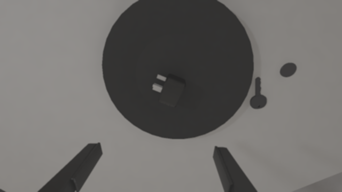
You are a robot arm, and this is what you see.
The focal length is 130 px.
Along the approach axis only, how far from the fingertips to the plate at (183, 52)?
5.7 inches.
Along the approach axis only, how far from the fingertips to the coin?
5.5 inches.
Along the approach axis only, how far from the fingertips to the key?
5.5 inches.
Does the hand's line of travel pass the plate at a distance of 1.1 inches or less? (Y/N)
N.
